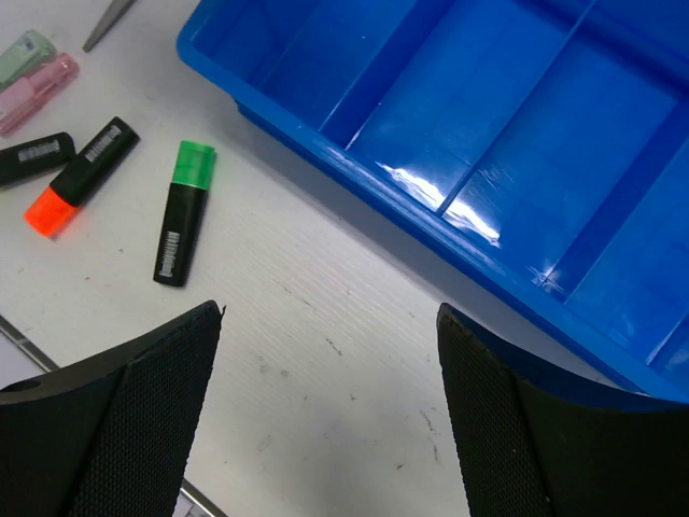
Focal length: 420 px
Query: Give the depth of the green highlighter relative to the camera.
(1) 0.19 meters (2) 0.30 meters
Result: (2) 0.30 meters
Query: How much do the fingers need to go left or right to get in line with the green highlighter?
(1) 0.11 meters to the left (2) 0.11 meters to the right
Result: (1) 0.11 meters to the left
